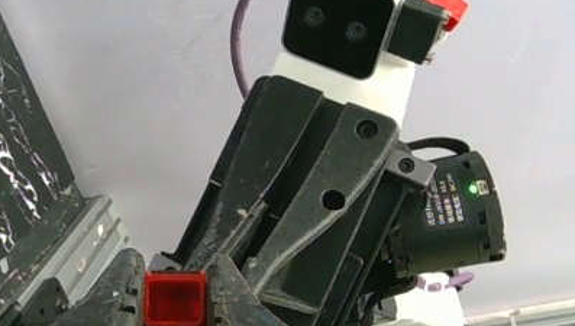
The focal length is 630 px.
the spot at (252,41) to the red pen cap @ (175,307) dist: 60 cm
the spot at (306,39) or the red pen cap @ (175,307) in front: the red pen cap @ (175,307)
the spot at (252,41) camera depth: 71 cm
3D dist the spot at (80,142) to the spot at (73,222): 10 cm
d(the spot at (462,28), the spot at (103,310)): 65 cm
